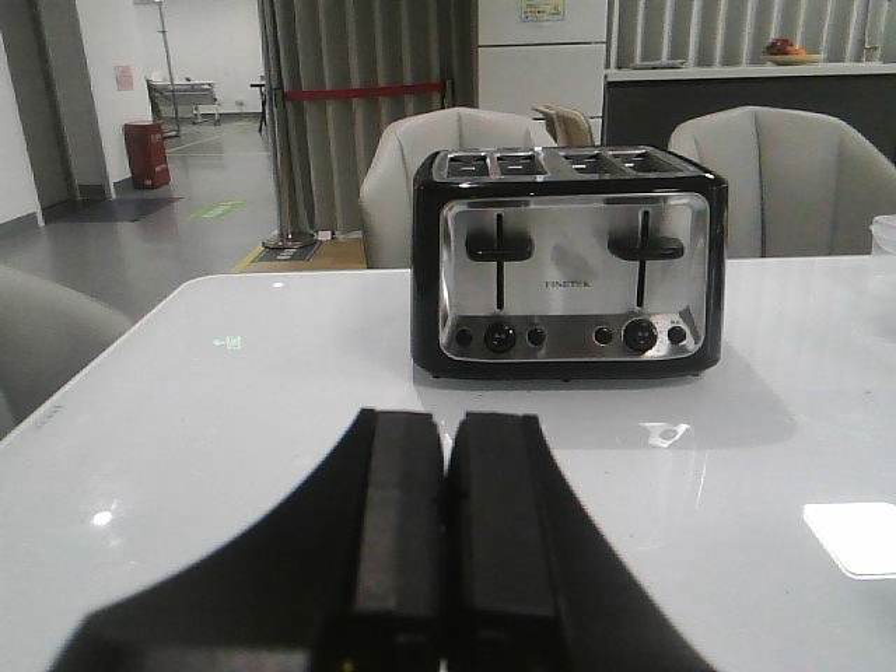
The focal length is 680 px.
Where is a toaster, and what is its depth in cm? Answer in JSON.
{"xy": [567, 262], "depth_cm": 55.8}
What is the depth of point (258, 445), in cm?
51.4
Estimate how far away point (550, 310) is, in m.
0.572
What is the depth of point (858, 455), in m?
0.478
